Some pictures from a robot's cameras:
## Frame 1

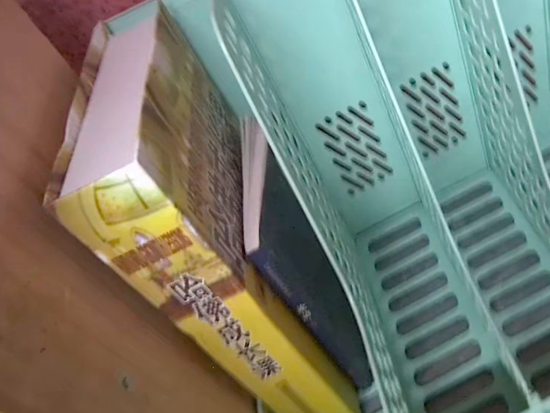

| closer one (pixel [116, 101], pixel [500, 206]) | pixel [116, 101] |
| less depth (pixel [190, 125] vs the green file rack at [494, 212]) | pixel [190, 125] |
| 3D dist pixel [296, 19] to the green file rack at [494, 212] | 24.1 centimetres |
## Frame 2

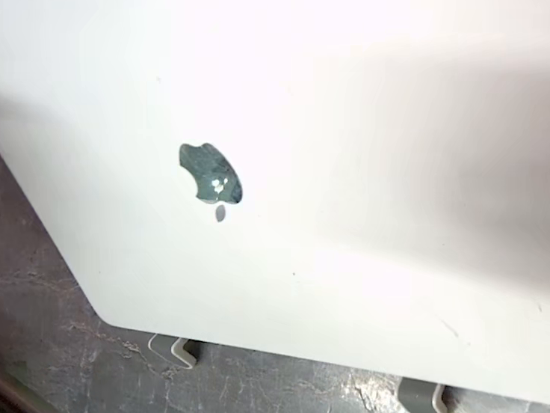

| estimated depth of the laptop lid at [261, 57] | 19.3 centimetres |
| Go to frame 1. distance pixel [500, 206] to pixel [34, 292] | 37.5 centimetres |
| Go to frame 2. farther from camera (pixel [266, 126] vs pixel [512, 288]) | pixel [266, 126] |
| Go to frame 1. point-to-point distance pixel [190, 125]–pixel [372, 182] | 21.7 centimetres |
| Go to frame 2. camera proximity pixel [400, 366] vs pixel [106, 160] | pixel [400, 366] |
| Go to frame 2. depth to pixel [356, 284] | 22.9 centimetres |
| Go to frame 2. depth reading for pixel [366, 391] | 27.4 centimetres |
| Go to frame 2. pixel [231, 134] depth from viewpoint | 22.3 centimetres |
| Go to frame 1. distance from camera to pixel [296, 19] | 38.3 centimetres |
